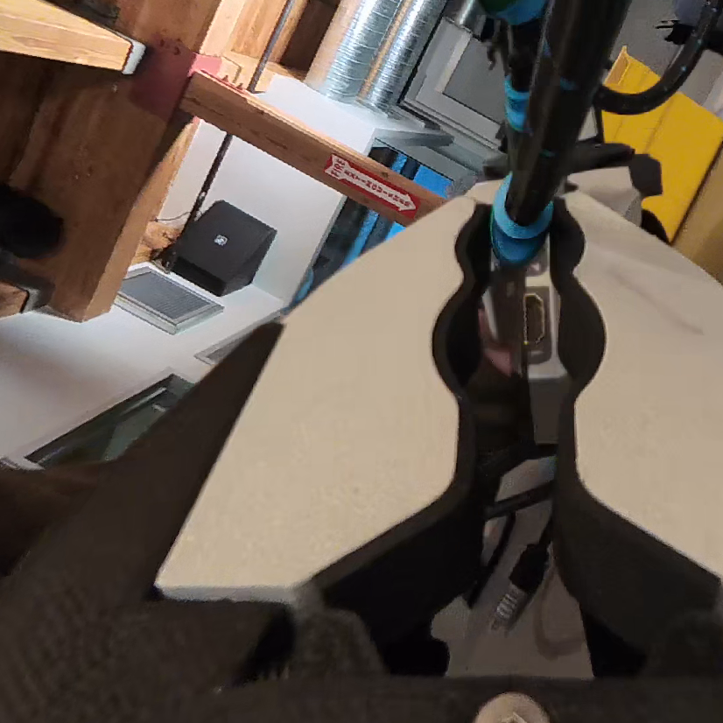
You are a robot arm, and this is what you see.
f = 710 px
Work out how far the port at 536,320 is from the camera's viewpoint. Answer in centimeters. I'd say 14 cm.
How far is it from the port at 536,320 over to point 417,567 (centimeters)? approx 7 cm
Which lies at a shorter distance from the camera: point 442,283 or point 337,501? Point 337,501, by the look of it.
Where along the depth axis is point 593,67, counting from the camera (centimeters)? 7 cm, roughly.
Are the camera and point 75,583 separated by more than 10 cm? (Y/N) N
